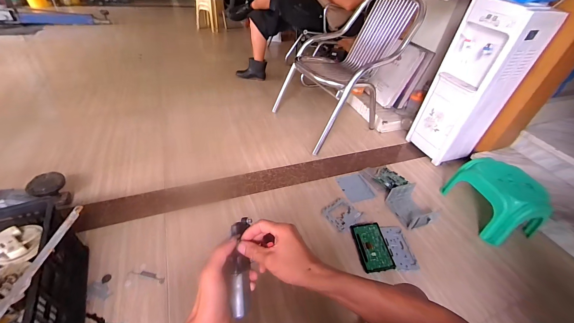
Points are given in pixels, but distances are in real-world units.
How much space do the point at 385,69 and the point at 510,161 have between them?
0.853 meters

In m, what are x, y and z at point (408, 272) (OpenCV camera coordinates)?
(0.456, 0.417, 0.971)

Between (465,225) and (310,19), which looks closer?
(465,225)

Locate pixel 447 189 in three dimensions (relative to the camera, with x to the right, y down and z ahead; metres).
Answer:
(0.769, 0.136, 1.238)

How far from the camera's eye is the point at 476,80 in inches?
43.97

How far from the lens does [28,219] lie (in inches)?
30.79

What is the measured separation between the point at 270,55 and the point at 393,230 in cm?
211.3

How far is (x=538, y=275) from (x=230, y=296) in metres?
1.306

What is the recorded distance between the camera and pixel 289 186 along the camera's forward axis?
4.200 feet

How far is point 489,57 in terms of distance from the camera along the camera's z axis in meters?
1.047

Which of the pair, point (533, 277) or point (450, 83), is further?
point (450, 83)

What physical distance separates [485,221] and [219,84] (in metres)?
1.847

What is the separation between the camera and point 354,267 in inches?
37.88

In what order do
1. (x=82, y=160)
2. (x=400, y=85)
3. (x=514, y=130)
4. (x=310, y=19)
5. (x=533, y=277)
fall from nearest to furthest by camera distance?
(x=533, y=277) < (x=514, y=130) < (x=82, y=160) < (x=400, y=85) < (x=310, y=19)

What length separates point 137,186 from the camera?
1216mm

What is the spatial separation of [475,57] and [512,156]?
25.21 inches

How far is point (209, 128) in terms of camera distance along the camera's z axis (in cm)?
152.9

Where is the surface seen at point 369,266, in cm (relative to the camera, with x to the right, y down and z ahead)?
(31.0, 39.7, 97.1)

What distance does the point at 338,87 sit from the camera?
51.55 inches

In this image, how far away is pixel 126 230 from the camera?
1026 millimetres

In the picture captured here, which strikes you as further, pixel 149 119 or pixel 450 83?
pixel 149 119

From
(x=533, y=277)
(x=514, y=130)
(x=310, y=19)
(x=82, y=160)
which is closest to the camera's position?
(x=533, y=277)

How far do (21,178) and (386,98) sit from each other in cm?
193.2
